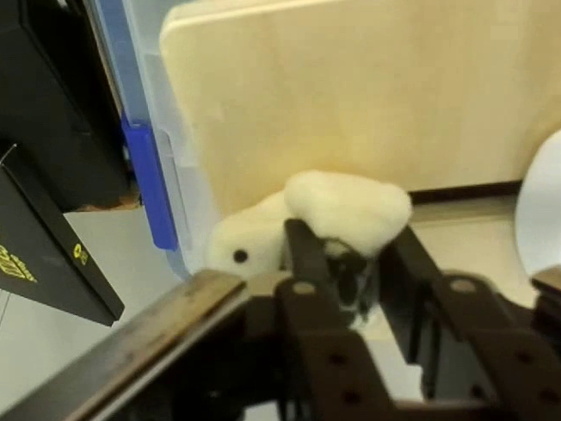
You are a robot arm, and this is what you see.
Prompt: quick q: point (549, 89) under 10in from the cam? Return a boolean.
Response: true

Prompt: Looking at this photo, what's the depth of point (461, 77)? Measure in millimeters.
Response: about 156mm

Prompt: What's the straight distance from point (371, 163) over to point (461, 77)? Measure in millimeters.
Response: about 34mm

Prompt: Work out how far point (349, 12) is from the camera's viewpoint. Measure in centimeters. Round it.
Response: about 14cm

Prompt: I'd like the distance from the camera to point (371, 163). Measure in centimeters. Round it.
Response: about 18cm

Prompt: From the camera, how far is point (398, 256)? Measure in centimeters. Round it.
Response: about 15cm

